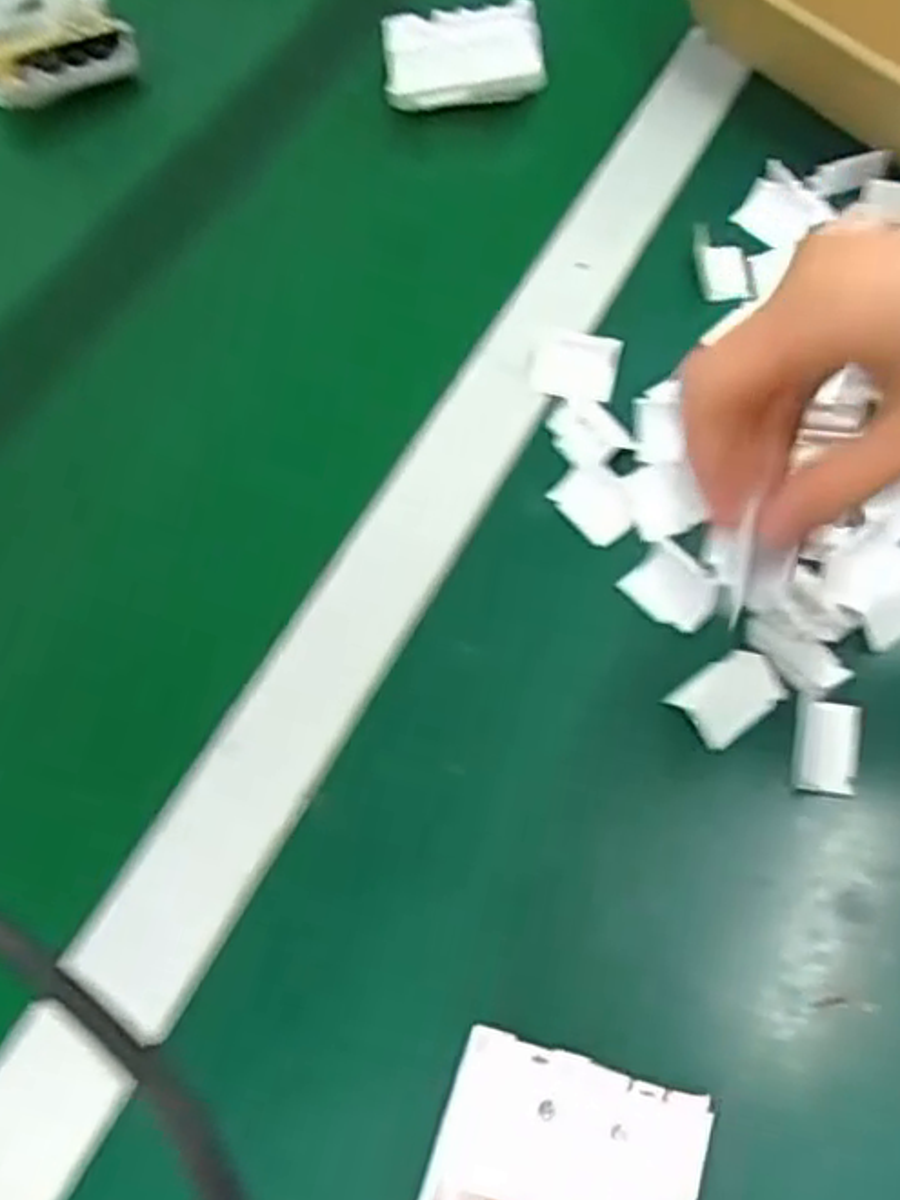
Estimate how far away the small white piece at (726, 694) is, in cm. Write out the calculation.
Opposite edges: (692, 728), (771, 664)
Real span ≈ 3.6 cm
Span in the image = √((771 - 692)² + (728 - 664)²) = 102 px
Focal length ≈ 1130 px
Distance from the camera = focal length · real span / span in the image = 1130 · 3.6 / 102 = 39.9 cm
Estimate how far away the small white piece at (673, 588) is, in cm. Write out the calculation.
Opposite edges: (645, 553), (713, 616)
Real span ≈ 3.5 cm
Span in the image = √((713 - 645)² + (616 - 553)²) = 93 px
Distance from the camera = focal length · real span / span in the image = 1130 · 3.5 / 93 = 42.5 cm
